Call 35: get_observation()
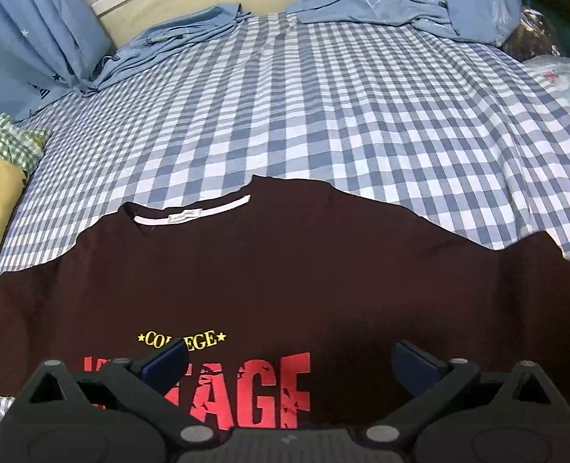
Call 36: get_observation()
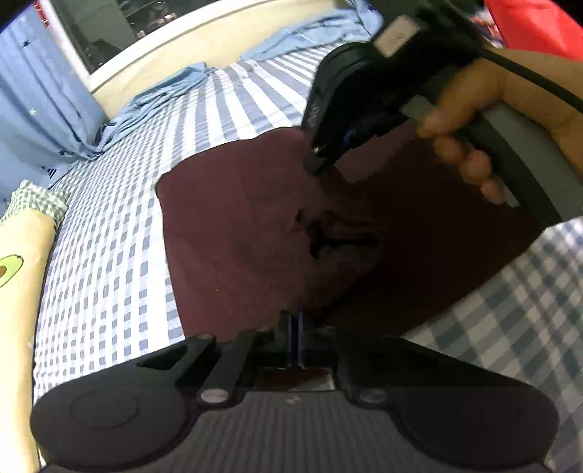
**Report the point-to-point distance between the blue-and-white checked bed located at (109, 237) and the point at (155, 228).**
About 6 inches.

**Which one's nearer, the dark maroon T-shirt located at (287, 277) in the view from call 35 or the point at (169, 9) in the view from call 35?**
The dark maroon T-shirt located at (287, 277) in the view from call 35 is in front.

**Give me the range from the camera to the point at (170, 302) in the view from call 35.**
Estimated at 14 inches.

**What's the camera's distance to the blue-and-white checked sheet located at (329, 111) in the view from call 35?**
The blue-and-white checked sheet located at (329, 111) in the view from call 35 sits about 19 inches away.

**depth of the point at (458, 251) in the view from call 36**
Roughly 9 inches.

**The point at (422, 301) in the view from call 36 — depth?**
Roughly 8 inches.

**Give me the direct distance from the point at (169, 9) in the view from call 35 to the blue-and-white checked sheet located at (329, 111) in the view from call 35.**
Around 32 inches.

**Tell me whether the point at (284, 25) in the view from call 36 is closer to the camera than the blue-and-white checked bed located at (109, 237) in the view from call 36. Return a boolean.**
false

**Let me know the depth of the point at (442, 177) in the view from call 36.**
Around 10 inches.

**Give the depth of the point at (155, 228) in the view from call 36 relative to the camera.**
Maybe 15 inches.

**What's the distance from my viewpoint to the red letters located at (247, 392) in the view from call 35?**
It's roughly 11 inches from the lens.

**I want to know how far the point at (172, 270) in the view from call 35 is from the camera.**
15 inches, roughly.

